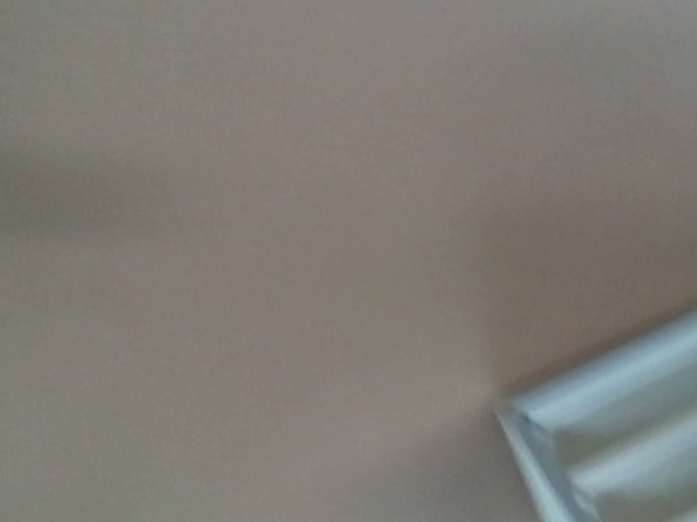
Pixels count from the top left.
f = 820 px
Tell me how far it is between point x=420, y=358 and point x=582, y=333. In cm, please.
11.8 cm
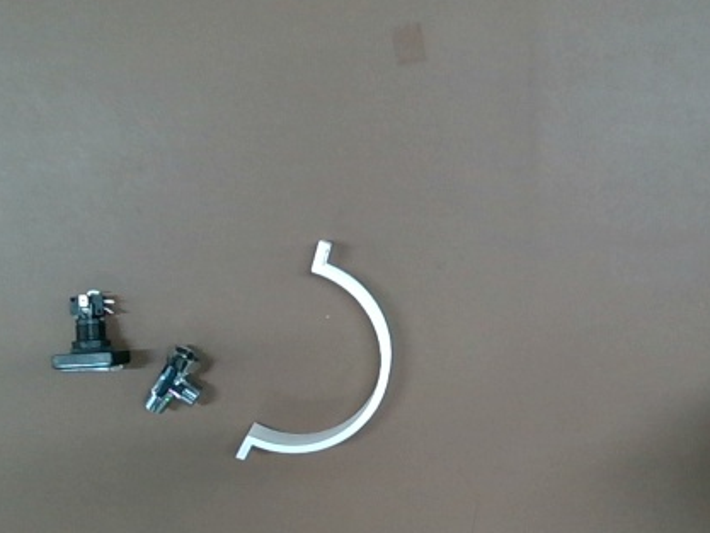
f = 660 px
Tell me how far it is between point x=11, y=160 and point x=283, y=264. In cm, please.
23.4 cm
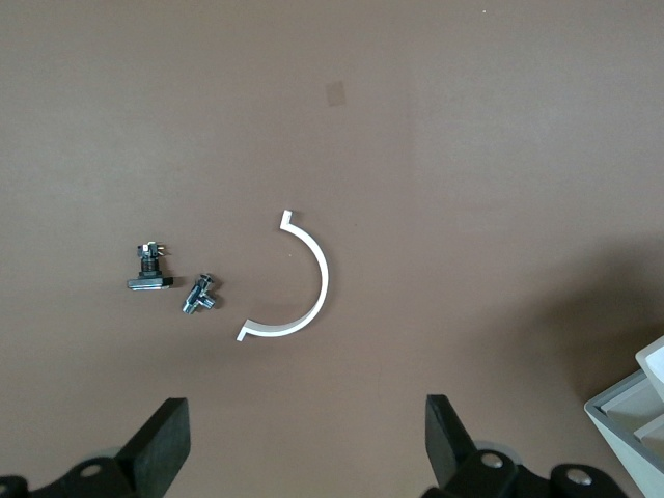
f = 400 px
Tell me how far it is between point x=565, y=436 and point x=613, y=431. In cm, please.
8.6 cm
